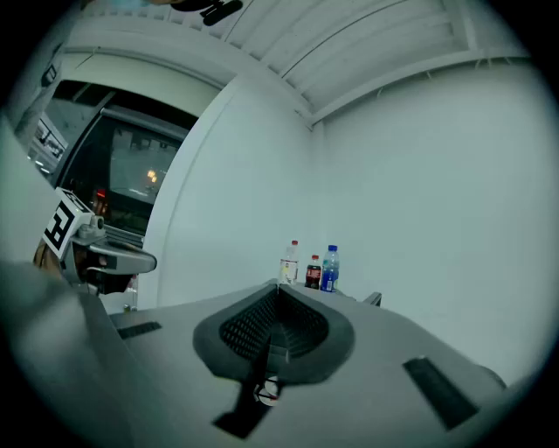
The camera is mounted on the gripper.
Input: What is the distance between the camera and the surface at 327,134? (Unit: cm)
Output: About 124.0 cm.
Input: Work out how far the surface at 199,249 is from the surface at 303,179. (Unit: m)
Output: Just about 0.974 m.
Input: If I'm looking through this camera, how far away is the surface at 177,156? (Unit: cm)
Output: Roughly 52.6 cm.
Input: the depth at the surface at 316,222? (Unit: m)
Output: Estimated at 1.033 m.
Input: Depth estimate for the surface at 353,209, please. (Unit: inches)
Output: Somewhere near 34.5 in.
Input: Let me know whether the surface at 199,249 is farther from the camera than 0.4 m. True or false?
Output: true
